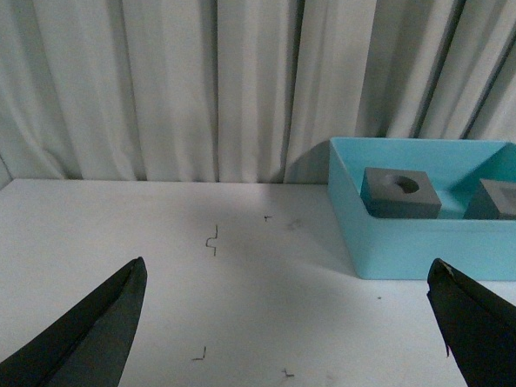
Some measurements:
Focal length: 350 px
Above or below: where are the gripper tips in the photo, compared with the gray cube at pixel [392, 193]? Below.
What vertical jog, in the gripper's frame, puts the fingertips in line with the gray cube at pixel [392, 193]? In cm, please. 17.3 cm down.
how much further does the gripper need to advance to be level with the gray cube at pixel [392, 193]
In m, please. 0.331 m.
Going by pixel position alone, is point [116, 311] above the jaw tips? No.
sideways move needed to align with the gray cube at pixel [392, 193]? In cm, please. 18.9 cm right.
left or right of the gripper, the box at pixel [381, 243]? Right.
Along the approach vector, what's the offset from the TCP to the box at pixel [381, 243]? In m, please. 0.245 m.
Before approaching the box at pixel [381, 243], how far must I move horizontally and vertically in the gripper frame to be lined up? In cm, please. 14.8 cm right; 19.0 cm down.
